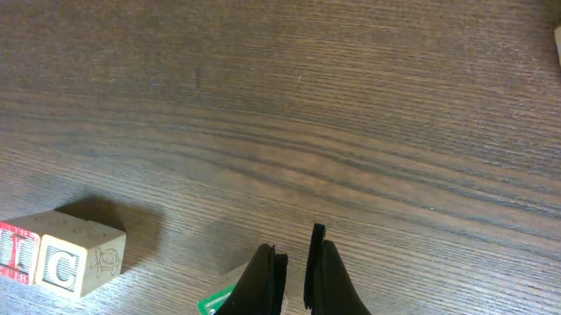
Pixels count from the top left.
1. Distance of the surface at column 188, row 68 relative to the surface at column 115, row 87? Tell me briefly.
Close to 2.0 inches.
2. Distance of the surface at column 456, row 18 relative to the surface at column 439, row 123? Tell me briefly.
Close to 2.0 inches.
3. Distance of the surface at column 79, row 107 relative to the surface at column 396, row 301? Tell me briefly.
Close to 8.7 inches.
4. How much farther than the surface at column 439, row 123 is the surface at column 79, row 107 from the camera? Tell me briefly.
The surface at column 79, row 107 is farther by 1.6 inches.
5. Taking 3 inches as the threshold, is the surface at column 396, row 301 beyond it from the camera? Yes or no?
Yes
